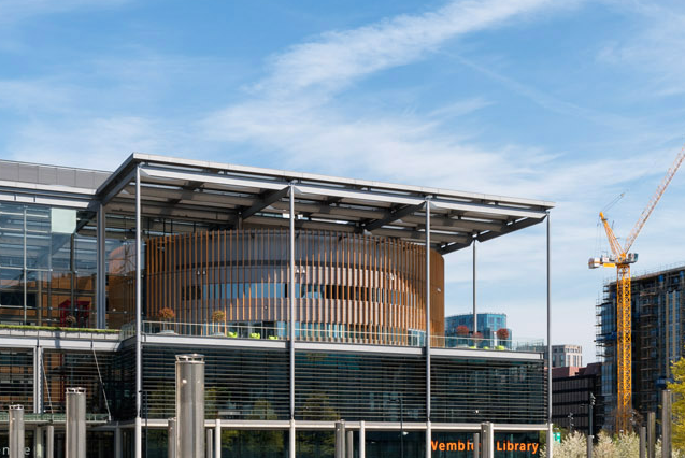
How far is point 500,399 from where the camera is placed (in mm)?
79381

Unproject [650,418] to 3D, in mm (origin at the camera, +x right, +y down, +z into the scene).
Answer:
(18437, 11394, 68384)

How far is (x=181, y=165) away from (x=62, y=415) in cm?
1743

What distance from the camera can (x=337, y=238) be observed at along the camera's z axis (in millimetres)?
77946

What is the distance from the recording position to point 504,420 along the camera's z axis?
260 ft

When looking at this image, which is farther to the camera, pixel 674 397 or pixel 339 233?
pixel 339 233

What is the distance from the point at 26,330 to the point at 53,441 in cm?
762

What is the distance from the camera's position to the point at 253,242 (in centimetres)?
7649

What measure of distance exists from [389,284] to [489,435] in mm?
15803

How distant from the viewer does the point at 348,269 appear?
7777cm

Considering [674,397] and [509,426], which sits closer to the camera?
[674,397]

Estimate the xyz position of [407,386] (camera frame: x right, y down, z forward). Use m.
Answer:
(4.32, 10.56, 76.53)

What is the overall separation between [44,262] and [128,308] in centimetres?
642

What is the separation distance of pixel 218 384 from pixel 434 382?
15489 mm

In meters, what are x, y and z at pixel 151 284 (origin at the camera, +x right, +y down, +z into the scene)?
(-13.23, 3.85, 79.31)

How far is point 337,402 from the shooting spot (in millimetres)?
73868

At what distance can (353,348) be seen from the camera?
74.6m

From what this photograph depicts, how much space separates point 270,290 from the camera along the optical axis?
75.9m

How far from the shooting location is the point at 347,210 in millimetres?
79601

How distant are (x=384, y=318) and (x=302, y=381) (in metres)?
8.66

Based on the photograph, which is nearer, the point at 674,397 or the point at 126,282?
the point at 674,397
